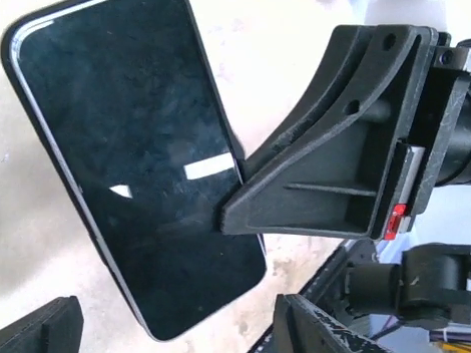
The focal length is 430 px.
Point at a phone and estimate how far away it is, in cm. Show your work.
Pixel: (141, 157)
Endpoints: (68, 193), (224, 115)
Span in pixels = √((224 - 68)² + (193 - 115)²) = 174 px
True span ≈ 7.3 cm
Depth = focal length × true span / span in pixels = 430 × 7.3 / 174 = 18.0 cm
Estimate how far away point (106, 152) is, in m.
0.167
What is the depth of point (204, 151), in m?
0.185
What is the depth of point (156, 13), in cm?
16.1
